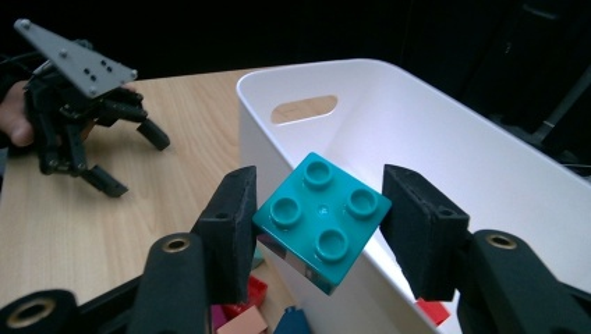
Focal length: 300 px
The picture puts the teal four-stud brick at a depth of 4 inches.
